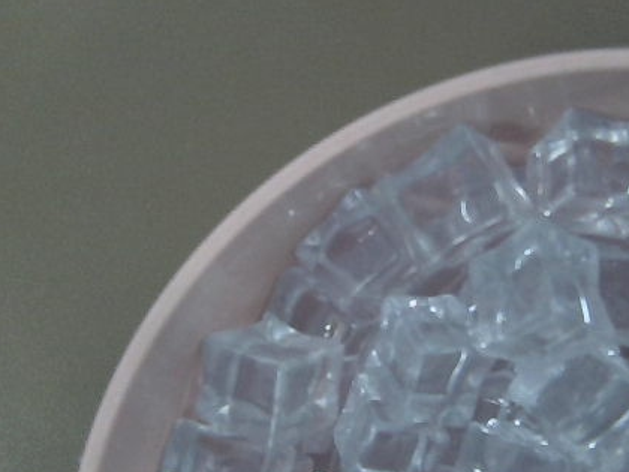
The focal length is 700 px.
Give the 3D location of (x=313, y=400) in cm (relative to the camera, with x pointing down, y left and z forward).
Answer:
(3.7, 0.0, 15.3)

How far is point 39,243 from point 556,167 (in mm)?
161

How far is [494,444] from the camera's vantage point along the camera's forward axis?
15.3 cm

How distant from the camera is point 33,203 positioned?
22.7 cm

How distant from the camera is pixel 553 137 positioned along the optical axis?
144mm

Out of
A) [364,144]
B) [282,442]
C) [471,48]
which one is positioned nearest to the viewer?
[364,144]

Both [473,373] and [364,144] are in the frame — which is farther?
[473,373]

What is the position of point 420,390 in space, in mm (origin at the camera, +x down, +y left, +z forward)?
(35, -24, 153)

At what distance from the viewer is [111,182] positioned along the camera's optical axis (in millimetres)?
225

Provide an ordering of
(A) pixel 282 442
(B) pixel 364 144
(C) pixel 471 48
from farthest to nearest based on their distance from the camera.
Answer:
(C) pixel 471 48
(A) pixel 282 442
(B) pixel 364 144

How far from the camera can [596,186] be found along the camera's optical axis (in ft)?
0.47

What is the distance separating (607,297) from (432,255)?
0.04 m

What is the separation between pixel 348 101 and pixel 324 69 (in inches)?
0.48

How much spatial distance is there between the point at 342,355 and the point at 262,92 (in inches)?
3.94

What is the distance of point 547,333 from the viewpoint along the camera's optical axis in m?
0.15

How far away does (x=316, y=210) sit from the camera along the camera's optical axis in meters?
0.14

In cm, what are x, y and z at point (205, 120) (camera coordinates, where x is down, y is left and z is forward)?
(-3.6, 3.4, 22.3)

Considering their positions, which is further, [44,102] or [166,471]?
[44,102]

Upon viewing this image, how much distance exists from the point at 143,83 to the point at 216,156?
32 mm

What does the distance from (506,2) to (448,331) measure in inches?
4.63

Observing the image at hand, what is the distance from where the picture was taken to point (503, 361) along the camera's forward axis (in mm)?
151

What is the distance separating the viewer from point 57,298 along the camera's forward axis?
0.23 metres

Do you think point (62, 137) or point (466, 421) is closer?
point (466, 421)
